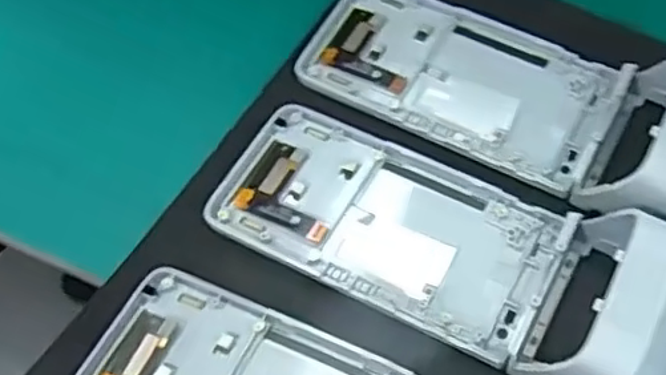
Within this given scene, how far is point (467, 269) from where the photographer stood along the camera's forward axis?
0.349 meters

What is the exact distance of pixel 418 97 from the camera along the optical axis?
40.0cm

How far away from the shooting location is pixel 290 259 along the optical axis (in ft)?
1.179

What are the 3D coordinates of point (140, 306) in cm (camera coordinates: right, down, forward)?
(-8.8, 5.5, 35.8)

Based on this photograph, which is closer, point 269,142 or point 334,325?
point 334,325

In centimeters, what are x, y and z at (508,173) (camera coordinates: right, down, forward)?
(8.8, -0.7, 37.2)

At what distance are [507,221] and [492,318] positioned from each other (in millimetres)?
50

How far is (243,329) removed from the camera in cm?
34.5

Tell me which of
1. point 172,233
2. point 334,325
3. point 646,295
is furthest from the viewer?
point 172,233

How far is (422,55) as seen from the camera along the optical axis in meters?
0.415

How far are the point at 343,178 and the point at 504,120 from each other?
3.52 inches

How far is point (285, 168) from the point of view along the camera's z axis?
388 millimetres

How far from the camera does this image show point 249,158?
39.3cm

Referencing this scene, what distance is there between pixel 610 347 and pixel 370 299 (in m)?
0.110

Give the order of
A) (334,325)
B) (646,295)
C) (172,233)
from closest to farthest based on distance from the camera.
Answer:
(646,295)
(334,325)
(172,233)

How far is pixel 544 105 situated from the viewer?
15.31 inches

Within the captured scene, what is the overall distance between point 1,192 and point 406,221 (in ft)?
3.459

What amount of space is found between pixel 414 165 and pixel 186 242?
11.9cm

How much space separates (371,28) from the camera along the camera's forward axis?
42.6 centimetres

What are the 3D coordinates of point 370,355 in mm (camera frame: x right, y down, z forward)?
(17, 74, 332)

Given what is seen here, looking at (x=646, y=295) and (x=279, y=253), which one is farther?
(x=279, y=253)

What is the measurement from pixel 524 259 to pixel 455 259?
3.3 cm

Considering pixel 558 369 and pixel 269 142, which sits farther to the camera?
pixel 269 142
